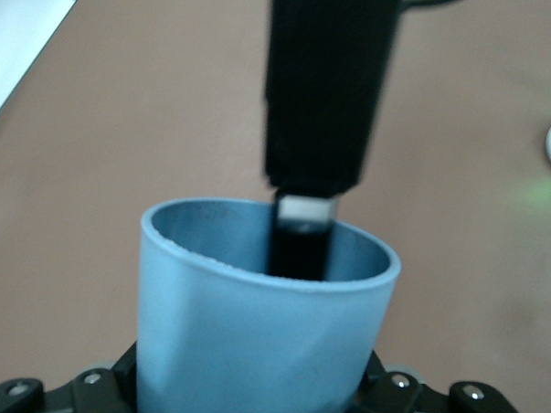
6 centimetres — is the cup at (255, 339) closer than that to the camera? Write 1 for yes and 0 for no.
0
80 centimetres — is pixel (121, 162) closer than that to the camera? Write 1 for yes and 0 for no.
1
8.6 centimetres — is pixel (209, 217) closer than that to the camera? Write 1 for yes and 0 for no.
0
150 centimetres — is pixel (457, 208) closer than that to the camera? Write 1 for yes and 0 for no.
1
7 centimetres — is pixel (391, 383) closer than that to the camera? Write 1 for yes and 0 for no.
0
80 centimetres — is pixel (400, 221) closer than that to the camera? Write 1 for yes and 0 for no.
1
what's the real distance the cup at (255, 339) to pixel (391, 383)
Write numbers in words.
Five centimetres.
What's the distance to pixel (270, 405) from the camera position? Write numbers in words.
Nine centimetres.
